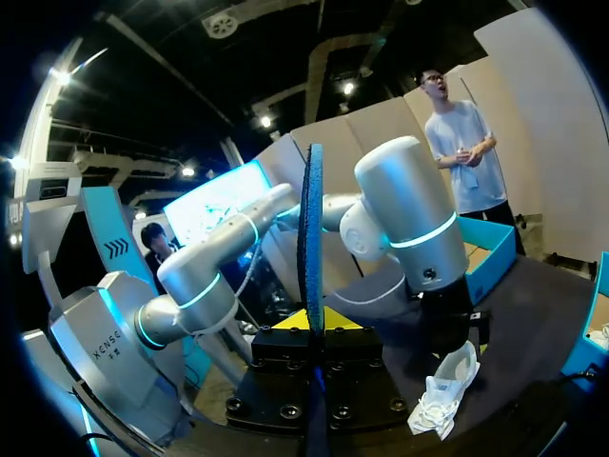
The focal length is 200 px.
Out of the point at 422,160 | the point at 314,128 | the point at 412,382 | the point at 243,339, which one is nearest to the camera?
the point at 422,160

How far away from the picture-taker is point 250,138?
4675 mm

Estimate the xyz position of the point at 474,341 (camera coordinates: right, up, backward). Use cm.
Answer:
(43.0, -29.5, -36.6)

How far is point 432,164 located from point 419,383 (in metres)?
0.510

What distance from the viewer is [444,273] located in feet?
0.659

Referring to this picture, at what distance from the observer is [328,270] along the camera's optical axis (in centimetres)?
213.1

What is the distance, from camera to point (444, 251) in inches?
7.73

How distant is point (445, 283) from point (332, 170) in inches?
71.63

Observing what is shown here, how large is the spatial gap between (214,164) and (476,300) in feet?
18.863

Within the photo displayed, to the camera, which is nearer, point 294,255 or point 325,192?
point 325,192

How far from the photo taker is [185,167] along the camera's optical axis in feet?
13.781

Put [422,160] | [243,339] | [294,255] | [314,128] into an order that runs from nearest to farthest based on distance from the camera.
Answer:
[422,160], [243,339], [314,128], [294,255]

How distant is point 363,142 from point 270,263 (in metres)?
1.743

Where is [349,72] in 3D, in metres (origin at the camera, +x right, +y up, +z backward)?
(0.769, 3.951, -3.690)

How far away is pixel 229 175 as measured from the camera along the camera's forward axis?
172.4 cm

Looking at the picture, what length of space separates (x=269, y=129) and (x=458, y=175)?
490.7 centimetres

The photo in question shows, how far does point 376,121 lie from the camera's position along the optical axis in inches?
76.44

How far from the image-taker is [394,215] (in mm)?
211

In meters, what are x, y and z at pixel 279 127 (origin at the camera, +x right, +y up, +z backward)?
(-1.036, 2.848, -4.720)

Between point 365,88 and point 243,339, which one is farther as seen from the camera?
point 365,88

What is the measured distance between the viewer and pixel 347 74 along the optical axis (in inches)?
146.71

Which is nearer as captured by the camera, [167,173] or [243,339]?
[243,339]

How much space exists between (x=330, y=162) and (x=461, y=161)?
1261 millimetres
